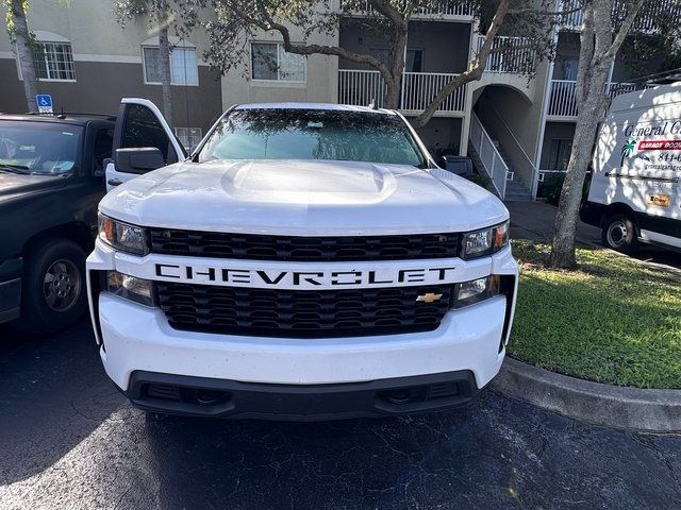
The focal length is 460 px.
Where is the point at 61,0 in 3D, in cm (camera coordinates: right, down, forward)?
(-807, -736, 1338)

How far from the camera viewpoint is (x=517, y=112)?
645 inches

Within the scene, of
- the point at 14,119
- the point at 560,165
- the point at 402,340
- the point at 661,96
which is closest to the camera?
the point at 402,340

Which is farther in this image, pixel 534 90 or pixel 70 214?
pixel 534 90

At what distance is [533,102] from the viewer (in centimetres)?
1535

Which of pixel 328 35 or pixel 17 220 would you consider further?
pixel 328 35

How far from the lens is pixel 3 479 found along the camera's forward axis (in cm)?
239

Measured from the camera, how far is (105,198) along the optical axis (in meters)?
2.42

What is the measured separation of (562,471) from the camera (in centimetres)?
257

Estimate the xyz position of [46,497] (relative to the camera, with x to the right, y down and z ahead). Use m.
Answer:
(-1.45, 1.20, 2.28)

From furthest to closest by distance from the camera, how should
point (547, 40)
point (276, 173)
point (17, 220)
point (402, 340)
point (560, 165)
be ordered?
point (560, 165)
point (547, 40)
point (17, 220)
point (276, 173)
point (402, 340)

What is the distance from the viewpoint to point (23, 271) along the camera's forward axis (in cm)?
365

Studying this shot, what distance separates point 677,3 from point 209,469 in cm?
1238

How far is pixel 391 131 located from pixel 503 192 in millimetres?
11773

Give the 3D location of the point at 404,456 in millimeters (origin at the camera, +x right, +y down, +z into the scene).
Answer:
(367, 1150, 2643)

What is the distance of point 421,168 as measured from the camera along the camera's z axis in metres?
3.35

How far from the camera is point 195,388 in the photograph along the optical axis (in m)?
2.03

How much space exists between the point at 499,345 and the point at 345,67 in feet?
50.0

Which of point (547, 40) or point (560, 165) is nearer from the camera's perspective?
point (547, 40)

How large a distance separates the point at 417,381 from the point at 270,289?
78cm

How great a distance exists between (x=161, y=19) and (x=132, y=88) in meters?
4.68

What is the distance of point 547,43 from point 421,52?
289 inches

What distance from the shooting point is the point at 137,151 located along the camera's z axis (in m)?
3.41
